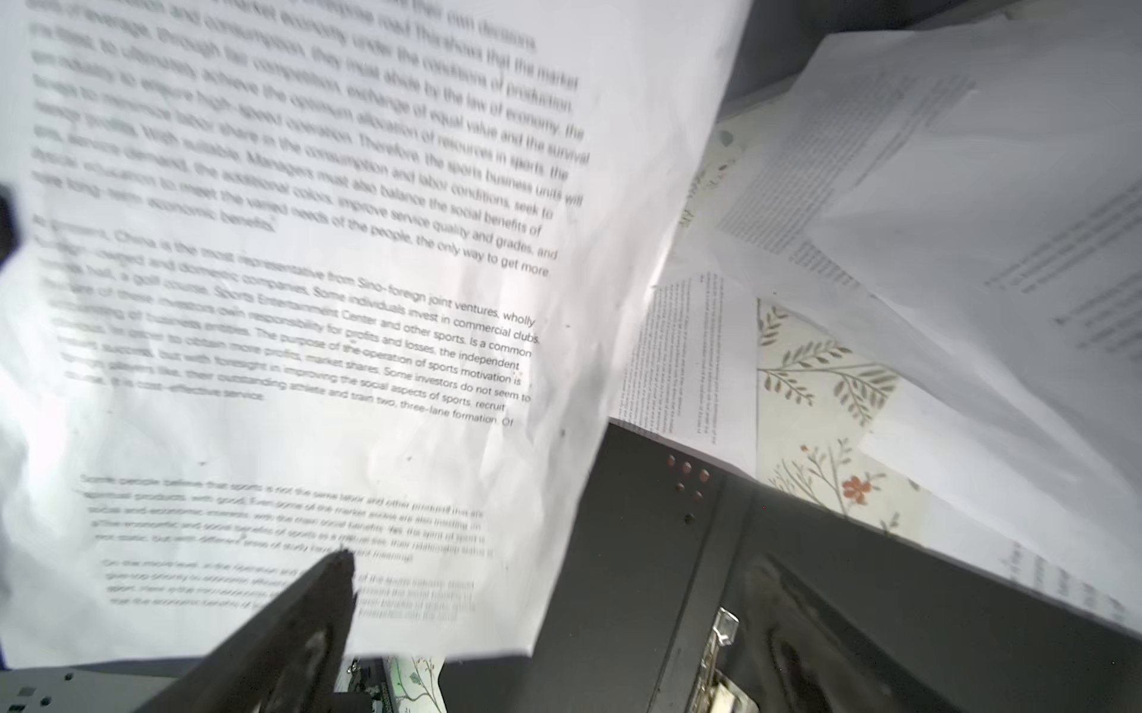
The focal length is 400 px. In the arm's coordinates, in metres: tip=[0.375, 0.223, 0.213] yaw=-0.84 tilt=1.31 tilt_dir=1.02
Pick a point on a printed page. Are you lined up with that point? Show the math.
Printed page: pixel (687, 399)
Going straight down, the gripper lands at: (840, 648)
Offset right in the picture ≈ -0.044 m
Offset up in the picture ≈ 0.159 m
Picture right, in the arm's axes = (cos(yaw), sin(yaw)) = (cos(-0.84), sin(-0.84)) = (0.667, -0.745)
Picture up, in the arm's axes = (-sin(yaw), cos(yaw)) = (0.745, 0.667)
Move = offset right × picture right + offset up × picture up = -0.044 × (0.667, -0.745) + 0.159 × (0.745, 0.667) = (0.089, 0.139) m
Target = tip + move = (0.375, 0.223) + (0.089, 0.139) = (0.464, 0.362) m
Length of the move = √(0.089² + 0.139²) = 0.165 m
Lined up (within 0.02 m)? 0.165 ≥ 0.02, so no
